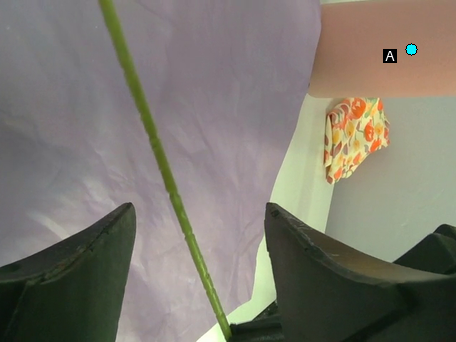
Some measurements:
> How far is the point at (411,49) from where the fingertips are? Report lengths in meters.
0.330 m
